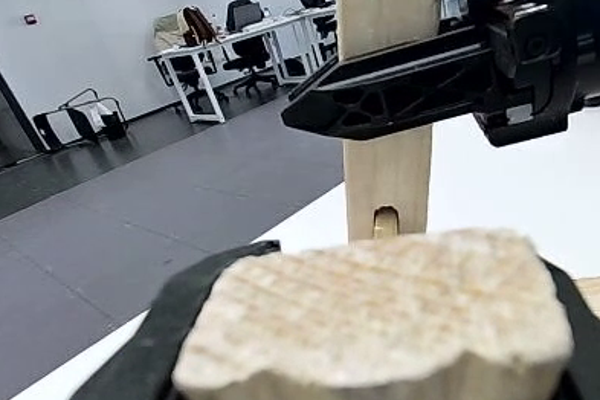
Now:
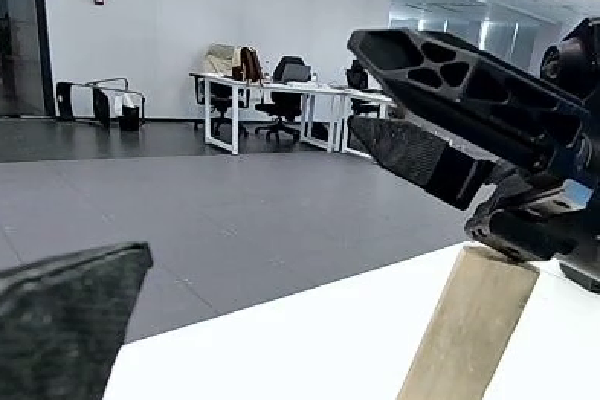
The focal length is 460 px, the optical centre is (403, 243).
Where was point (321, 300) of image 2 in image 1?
[312, 211]
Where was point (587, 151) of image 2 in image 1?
moved
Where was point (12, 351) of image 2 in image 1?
on the gripper
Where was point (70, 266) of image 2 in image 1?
on the gripper
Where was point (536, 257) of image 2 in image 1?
moved
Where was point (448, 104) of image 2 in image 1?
moved
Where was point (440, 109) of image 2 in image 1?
moved
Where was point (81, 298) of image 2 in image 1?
on the gripper
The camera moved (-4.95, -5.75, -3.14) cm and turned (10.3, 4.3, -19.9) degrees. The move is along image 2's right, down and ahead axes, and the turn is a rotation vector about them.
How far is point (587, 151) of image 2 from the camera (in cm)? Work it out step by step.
In image 1: it moved, so can't triangulate
Depth by eye ≈ 15.5 cm
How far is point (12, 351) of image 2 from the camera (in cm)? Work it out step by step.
In image 1: it moves with the camera, so can't triangulate
Depth by eye ≈ 6.1 cm
